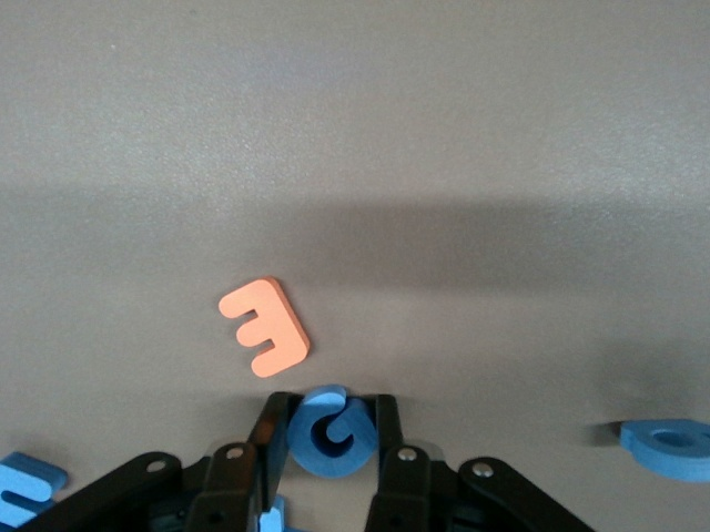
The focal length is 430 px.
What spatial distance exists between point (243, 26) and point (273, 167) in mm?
45

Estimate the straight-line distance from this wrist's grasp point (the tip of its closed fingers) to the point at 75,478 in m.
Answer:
0.101

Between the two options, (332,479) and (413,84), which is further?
(332,479)

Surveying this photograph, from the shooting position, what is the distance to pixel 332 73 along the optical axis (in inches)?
5.46

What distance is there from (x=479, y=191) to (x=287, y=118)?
2.68 inches

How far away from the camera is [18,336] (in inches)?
6.14

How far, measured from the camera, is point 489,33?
0.446 ft

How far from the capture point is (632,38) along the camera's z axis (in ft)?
0.443

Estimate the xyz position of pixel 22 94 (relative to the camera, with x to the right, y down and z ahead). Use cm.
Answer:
(-11.2, -5.9, 14.2)

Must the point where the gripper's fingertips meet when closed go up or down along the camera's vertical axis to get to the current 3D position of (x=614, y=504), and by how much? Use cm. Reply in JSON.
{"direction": "down", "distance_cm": 2.7}

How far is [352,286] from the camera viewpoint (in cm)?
15.0

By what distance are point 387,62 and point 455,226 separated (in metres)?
0.058

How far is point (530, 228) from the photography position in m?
0.145

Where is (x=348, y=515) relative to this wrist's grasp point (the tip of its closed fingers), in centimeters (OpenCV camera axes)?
(0.7, 3.2, 0.0)

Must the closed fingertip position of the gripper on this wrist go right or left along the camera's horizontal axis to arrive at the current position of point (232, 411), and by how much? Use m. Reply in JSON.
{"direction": "left", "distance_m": 0.036}

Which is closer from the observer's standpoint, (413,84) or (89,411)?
(413,84)

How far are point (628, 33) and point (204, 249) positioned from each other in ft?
0.509

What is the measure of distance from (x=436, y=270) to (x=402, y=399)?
4.9 cm

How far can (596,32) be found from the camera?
13.5 centimetres

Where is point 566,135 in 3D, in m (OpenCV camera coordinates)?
(0.068, -0.044, 0.140)

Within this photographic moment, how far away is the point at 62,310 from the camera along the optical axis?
0.505 feet

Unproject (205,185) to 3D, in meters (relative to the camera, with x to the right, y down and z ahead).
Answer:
(-0.052, -0.029, 0.145)

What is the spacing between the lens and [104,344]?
156 mm
